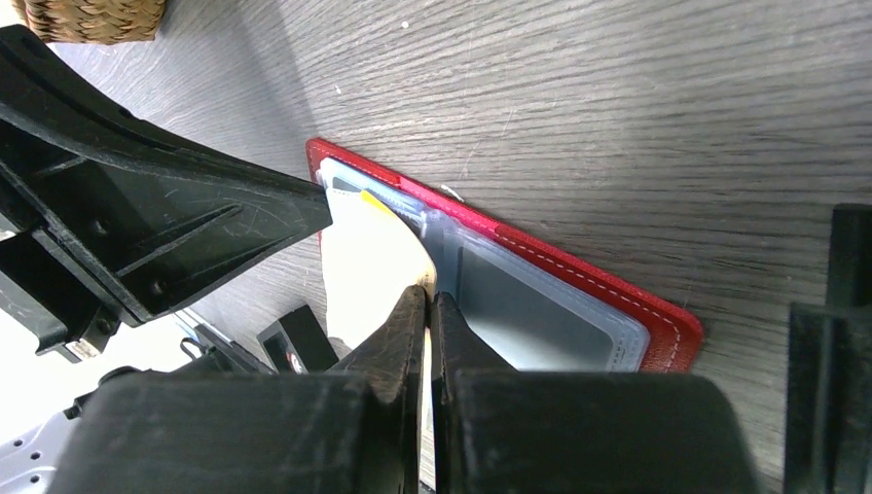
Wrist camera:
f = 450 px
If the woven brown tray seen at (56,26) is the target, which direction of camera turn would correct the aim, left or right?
left
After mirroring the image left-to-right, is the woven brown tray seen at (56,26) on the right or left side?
right
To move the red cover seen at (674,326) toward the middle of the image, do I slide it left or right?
left
